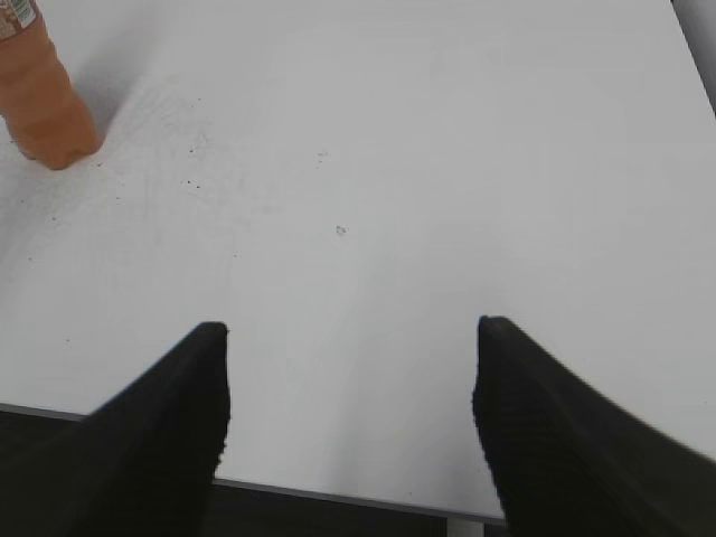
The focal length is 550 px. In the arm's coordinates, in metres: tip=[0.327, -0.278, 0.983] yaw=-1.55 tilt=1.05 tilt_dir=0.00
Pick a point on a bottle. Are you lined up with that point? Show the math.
Bottle: at (50, 125)
Spot straight below the gripper: (333, 531)
Gap right in the image ≈ -0.219 m
Gap up in the image ≈ 0.278 m
Image right, in the arm's axes = (cos(yaw), sin(yaw)) = (cos(-1.55), sin(-1.55)) = (0.021, -1.000)
Image up, in the arm's axes = (-sin(yaw), cos(yaw)) = (1.000, 0.021)
Move = gap right × image right + gap up × image up = -0.219 × (0.021, -1.000) + 0.278 × (1.000, 0.021) = (0.273, 0.225) m
Goal = tip + move = (0.327, -0.278) + (0.273, 0.225) = (0.600, -0.053) m
Length of the move = √(0.273² + 0.225²) = 0.354 m
Lined up (within 0.02 m)? 0.354 ≥ 0.02, so no
